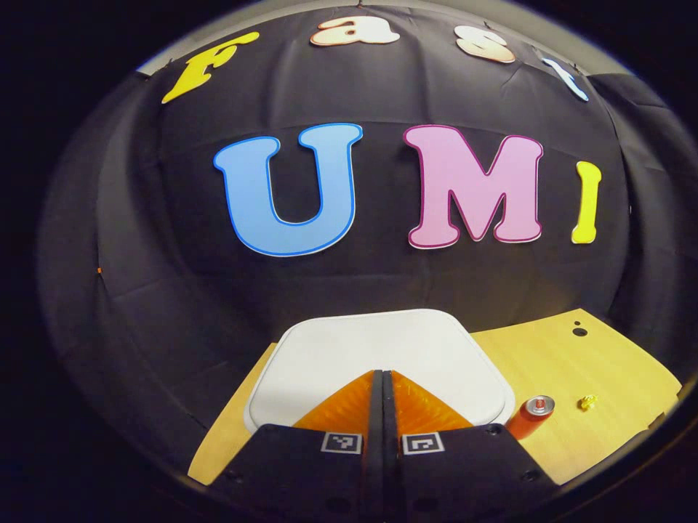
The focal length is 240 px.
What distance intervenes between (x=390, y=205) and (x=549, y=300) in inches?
24.17

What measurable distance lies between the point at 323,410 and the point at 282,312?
0.535 metres

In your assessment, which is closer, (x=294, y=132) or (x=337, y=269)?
(x=294, y=132)

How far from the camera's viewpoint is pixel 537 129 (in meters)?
0.341

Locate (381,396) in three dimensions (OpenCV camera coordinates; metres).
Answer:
(0.015, 0.085, 0.108)

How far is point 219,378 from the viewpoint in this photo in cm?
64.7

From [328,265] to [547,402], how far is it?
0.541 meters

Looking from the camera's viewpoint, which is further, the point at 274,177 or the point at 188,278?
the point at 188,278

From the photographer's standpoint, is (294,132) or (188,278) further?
(188,278)

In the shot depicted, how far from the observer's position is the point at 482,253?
19.22 inches

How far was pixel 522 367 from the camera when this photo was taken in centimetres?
40.7

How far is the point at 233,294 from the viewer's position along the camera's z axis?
0.582m

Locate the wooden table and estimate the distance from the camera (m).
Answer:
[558, 363], 0.365 m

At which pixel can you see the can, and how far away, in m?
(531, 415), 0.187 m

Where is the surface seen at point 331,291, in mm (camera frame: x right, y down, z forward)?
(-44, 83, 561)

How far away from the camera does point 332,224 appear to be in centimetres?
48.6

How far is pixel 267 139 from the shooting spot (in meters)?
0.417

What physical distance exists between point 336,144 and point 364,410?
483 mm

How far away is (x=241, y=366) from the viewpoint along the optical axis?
0.697 meters
